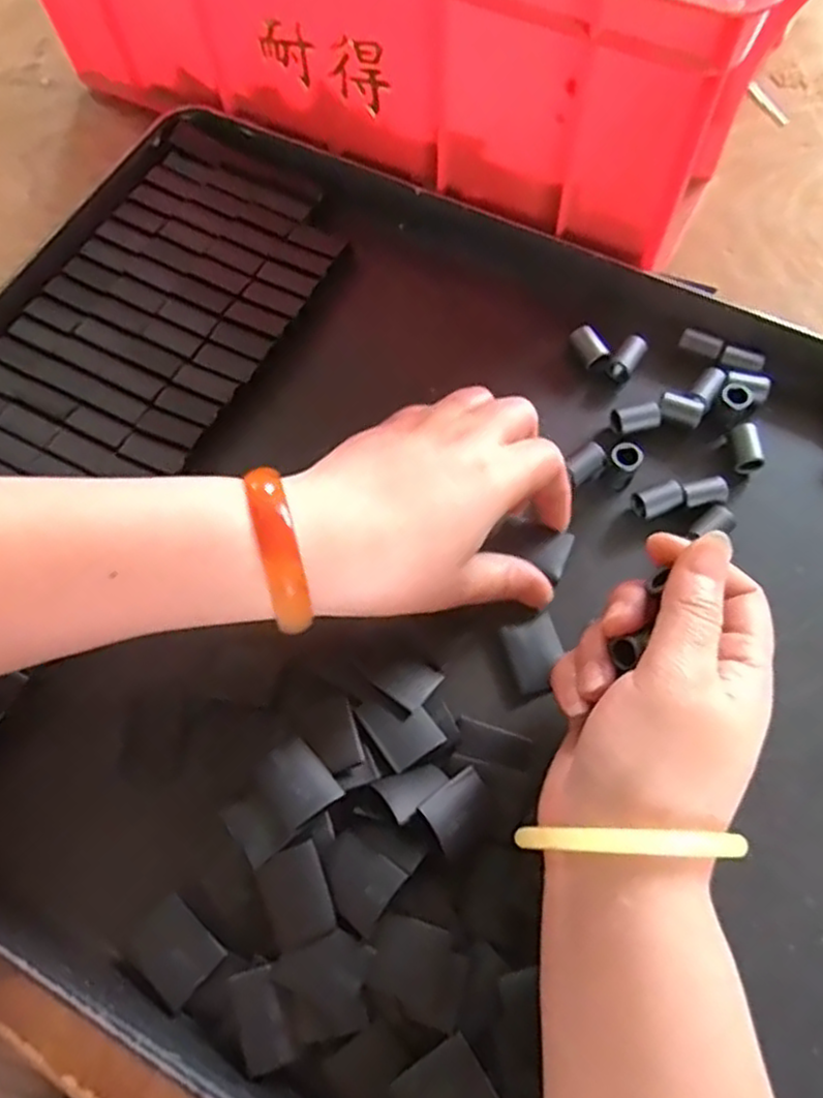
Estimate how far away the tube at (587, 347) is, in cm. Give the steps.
Edges: (581, 325), (605, 365)
Physical size: about 2.4 cm
Apparent size = sqrt((605 - 581)^2 + (365 - 325)^2) = 47 px
Focal length: about 740 px
Distance = focal length * physical size / apparent size = 740 * 2.4 / 47 = 37.8 cm
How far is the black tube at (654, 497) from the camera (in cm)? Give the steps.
Edges: (633, 510), (683, 490)
Physical size: about 2.5 cm
Apparent size = sqrt((683 - 633)^2 + (510 - 490)^2) = 54 px
Distance = focal length * physical size / apparent size = 740 * 2.5 / 54 = 34.3 cm
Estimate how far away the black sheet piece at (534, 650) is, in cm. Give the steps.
Edges: (523, 622), (547, 692)
Physical size: about 3.2 cm
Apparent size = sqrt((547 - 523)^2 + (692 - 622)^2) = 74 px
Distance = focal length * physical size / apparent size = 740 * 3.2 / 74 = 32.0 cm
